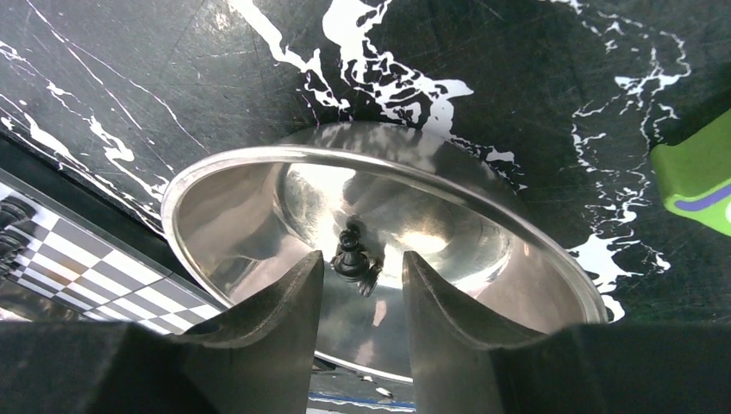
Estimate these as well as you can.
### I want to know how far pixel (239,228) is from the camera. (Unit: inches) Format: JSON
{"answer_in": 5.8}

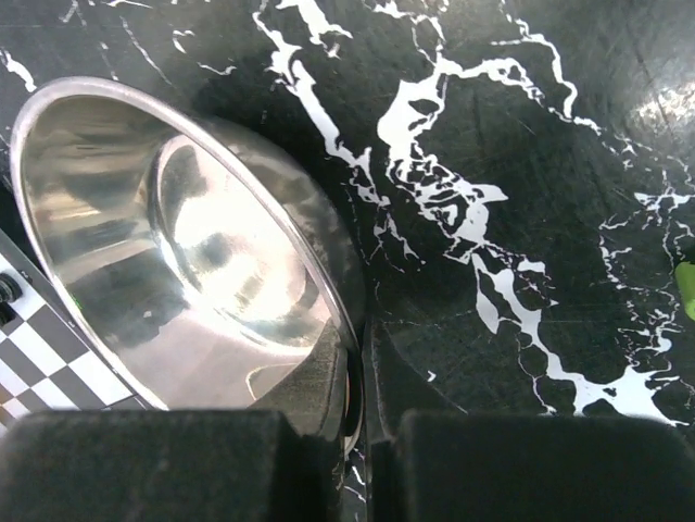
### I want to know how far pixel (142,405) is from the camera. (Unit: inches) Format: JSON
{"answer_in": 9.9}

